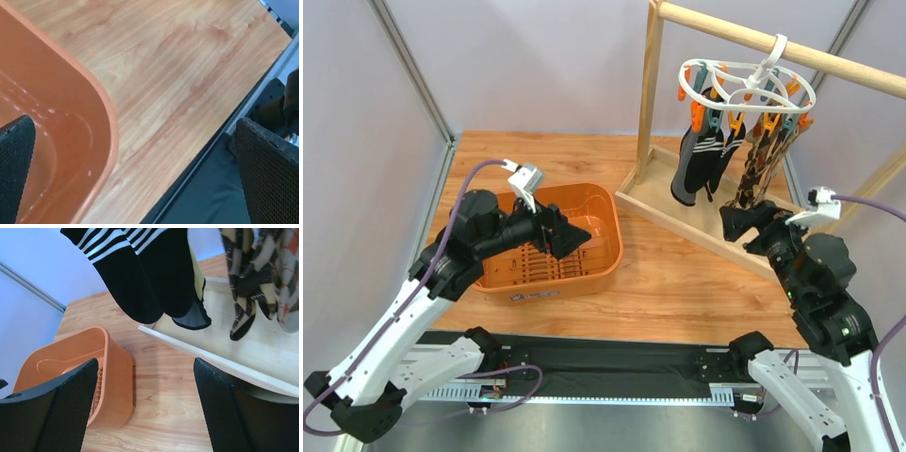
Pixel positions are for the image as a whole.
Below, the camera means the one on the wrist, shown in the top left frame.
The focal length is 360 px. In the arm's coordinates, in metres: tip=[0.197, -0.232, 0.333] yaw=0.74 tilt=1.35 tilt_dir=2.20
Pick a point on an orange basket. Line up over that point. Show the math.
Orange basket: pixel (84, 86)
Spot straight below the gripper: (19, 210)
Offset right in the image ≈ 0.022 m
Offset up in the image ≈ 0.094 m
Image right, in the arm's axes = (cos(yaw), sin(yaw)) = (cos(0.74), sin(0.74)) = (0.738, 0.674)
Image up, in the arm's axes = (-sin(yaw), cos(yaw)) = (-0.674, 0.738)
Move = offset right × image right + offset up × image up = 0.022 × (0.738, 0.674) + 0.094 × (-0.674, 0.738) = (-0.047, 0.084) m
Target = tip + move = (0.197, -0.232) + (-0.047, 0.084) = (0.150, -0.148) m
Distance to move = √((-0.047)² + 0.084²) = 0.096 m
Lined up already (within 0.02 m)? 0.096 ≥ 0.02, so no
